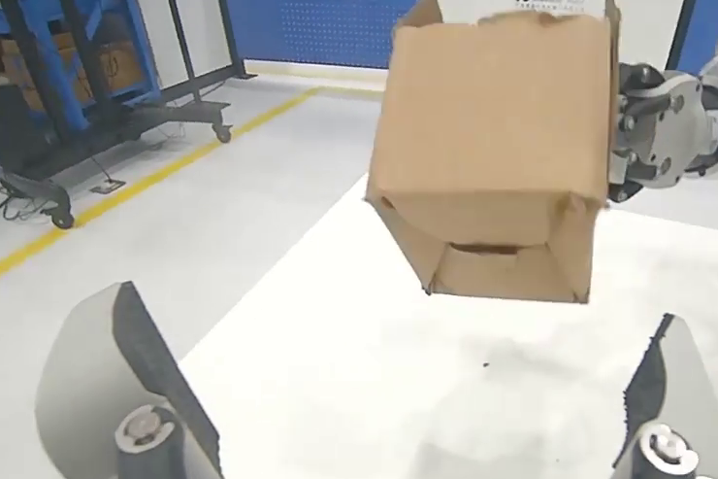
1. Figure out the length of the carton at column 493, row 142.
Probably 12.1 centimetres.
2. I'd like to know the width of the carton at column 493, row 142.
About 7.7 centimetres.
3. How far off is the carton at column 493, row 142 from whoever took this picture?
Close to 15.0 centimetres.
